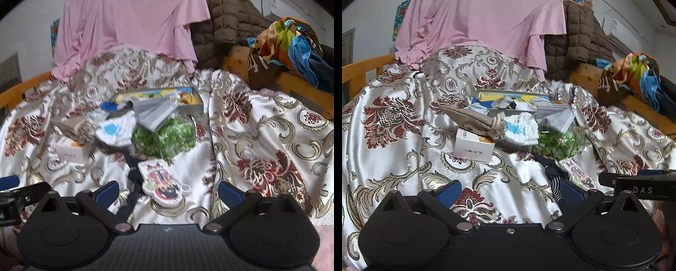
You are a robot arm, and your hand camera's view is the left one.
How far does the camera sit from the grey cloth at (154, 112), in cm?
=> 32.6 centimeters.
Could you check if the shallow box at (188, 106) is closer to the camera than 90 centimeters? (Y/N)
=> Y.
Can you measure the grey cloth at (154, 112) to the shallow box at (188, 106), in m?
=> 0.175 meters.
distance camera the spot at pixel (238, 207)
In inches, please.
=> 2.8 inches.
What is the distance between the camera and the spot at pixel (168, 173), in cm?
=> 27.4 centimeters.
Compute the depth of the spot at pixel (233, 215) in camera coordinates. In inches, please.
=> 2.5 inches.
